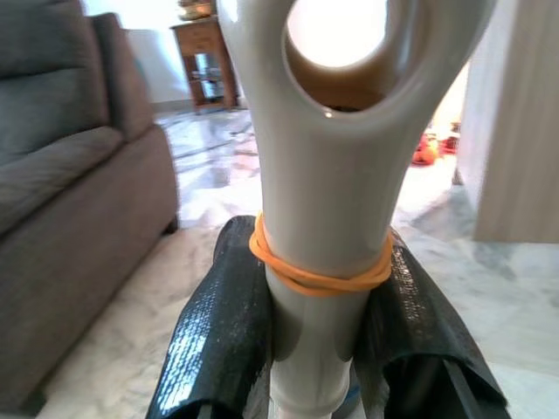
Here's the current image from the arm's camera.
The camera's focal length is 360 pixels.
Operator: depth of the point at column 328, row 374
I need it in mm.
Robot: 82
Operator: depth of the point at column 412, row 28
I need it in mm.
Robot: 64
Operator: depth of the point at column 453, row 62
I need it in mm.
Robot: 70
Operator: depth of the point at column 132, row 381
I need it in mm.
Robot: 963
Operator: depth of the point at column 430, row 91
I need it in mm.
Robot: 73
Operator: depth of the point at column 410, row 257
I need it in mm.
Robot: 80
